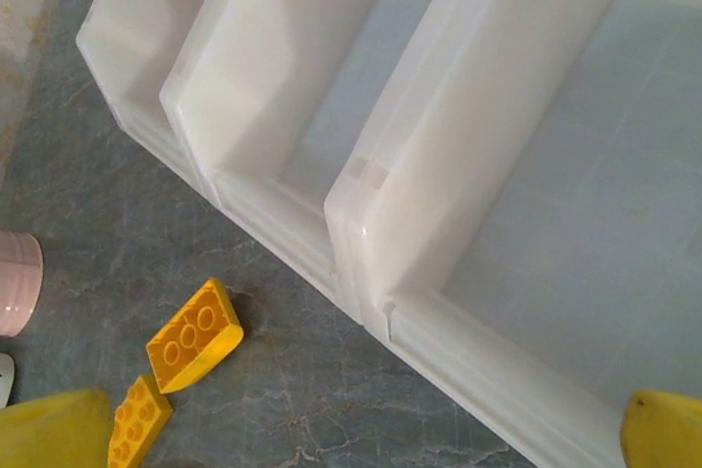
Q: Should the camera pan left to bring the yellow block at [203, 332] to the centre of the shot?
A: Yes.
Q: Turning the camera which way, left or right, would succeed in moving the yellow block at [203, 332] toward the centre of the frame?
A: Left.
